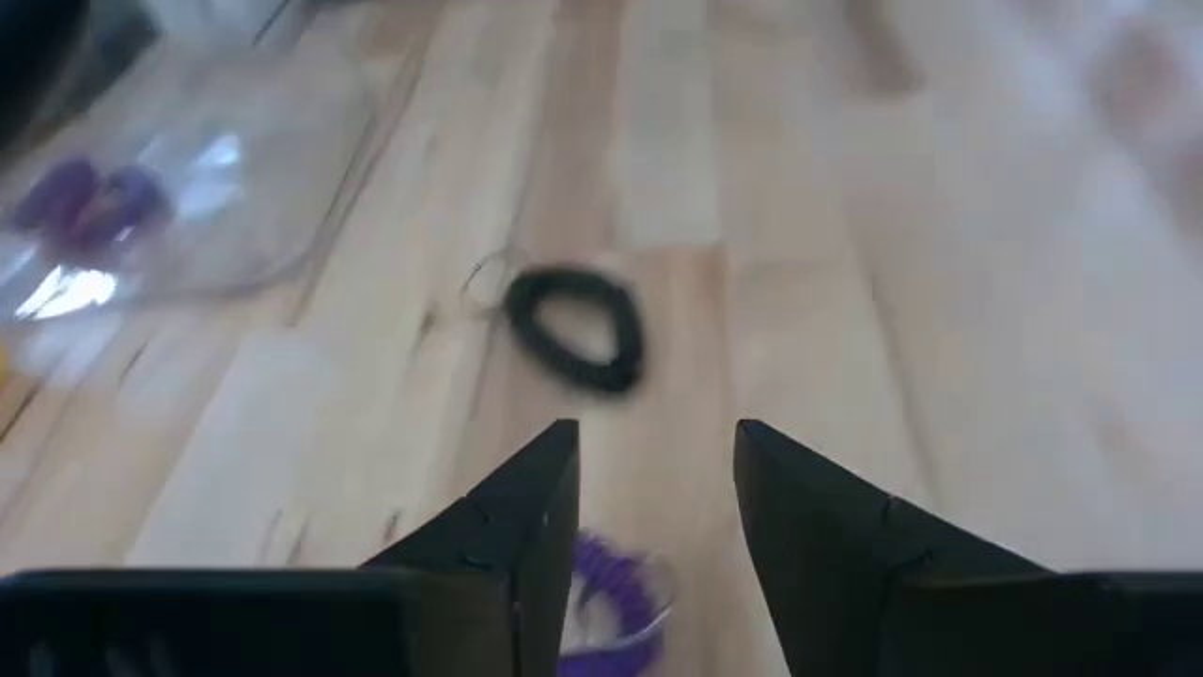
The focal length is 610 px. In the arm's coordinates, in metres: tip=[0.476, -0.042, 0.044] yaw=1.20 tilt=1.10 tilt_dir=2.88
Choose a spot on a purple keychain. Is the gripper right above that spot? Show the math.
Purple keychain: at (621, 587)
Spot straight below the gripper: (693, 562)
Offset right in the picture ≈ -0.018 m
Offset up in the picture ≈ -0.005 m
Picture right, in the arm's axes = (cos(yaw), sin(yaw)) = (cos(1.20), sin(1.20)) = (0.362, 0.932)
Picture up, in the arm's axes = (-sin(yaw), cos(yaw)) = (-0.932, 0.362)
Move = offset right × picture right + offset up × picture up = -0.018 × (0.362, 0.932) + (-0.005) × (-0.932, 0.362) = (-0.002, -0.019) m
Target = tip + move = (0.476, -0.042) + (-0.002, -0.019) = (0.474, -0.061) m
Distance to move = √((-0.002)² + (-0.019)²) = 0.019 m
Lined up (within 0.02 m)? 0.019 < 0.02, so yes
